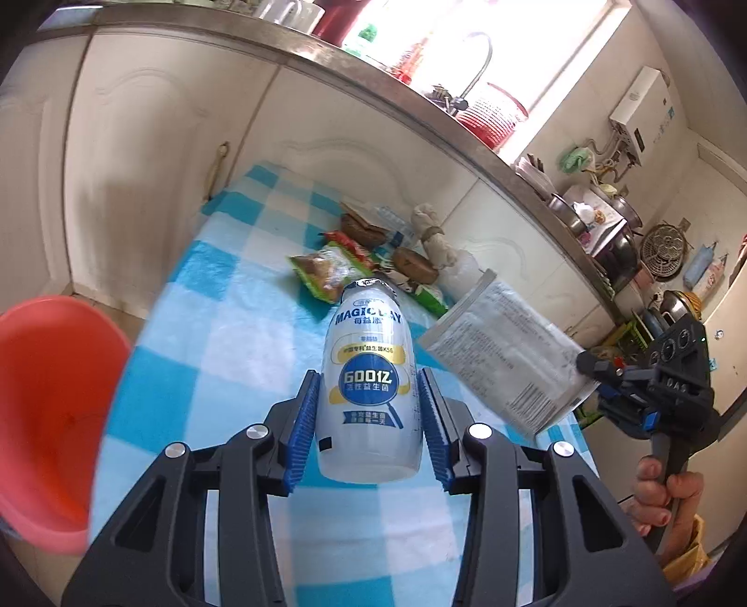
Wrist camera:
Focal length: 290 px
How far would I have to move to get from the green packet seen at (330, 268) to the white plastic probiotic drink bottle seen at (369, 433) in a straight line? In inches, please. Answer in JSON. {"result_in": 7}
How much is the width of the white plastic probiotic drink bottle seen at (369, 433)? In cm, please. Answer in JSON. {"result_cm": 4}
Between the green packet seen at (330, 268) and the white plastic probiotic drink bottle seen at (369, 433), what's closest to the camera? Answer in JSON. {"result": "white plastic probiotic drink bottle"}
